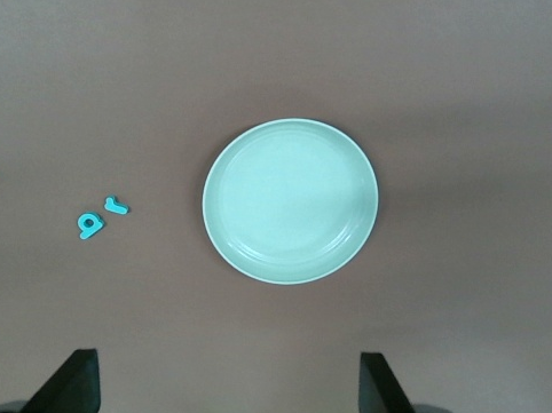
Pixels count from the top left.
If I'm looking through this camera, how far away is the blue plate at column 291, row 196, in millimetres? No need to be exact. 518
Relative to the gripper, how far over to the left or right is the blue plate, in millimetres? No need to be exact. right by 48
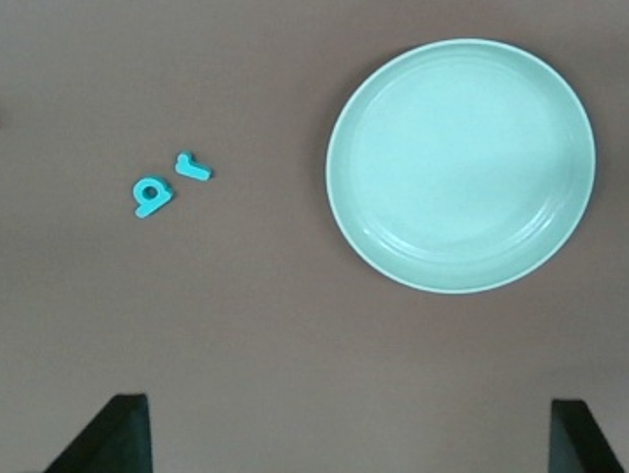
If I'm looking through this camera, how far away is the blue plate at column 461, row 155, in millimetres? No need to be exact. 518
Relative to the gripper, how far over to the left or right is the blue plate, in millimetres? No need to be exact. right by 60
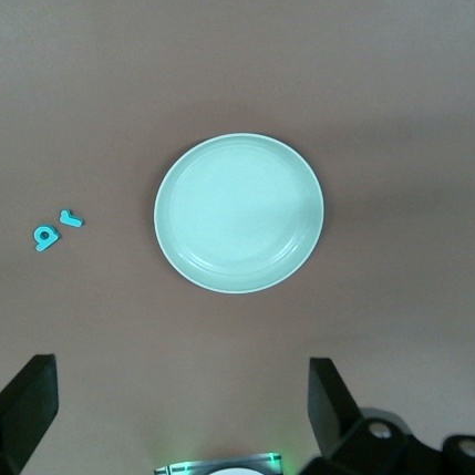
If I'm looking through this camera, how far away is the blue plate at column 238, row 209, in millimetres? No need to be exact. 520
Relative to the gripper, how far over to the left or right is the blue plate, in millimetres? No need to be exact. right by 42
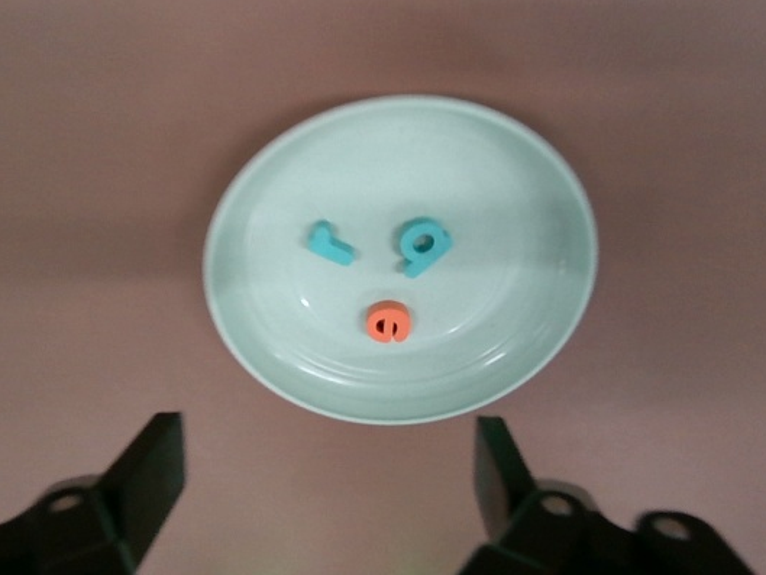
If I'm looking through this camera, how far away is the pale green plate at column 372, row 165, in millimetres? No need to be exact. 276
Relative to the gripper, how far over to the left or right is the pale green plate, in millimetres? No need to be exact. right by 13
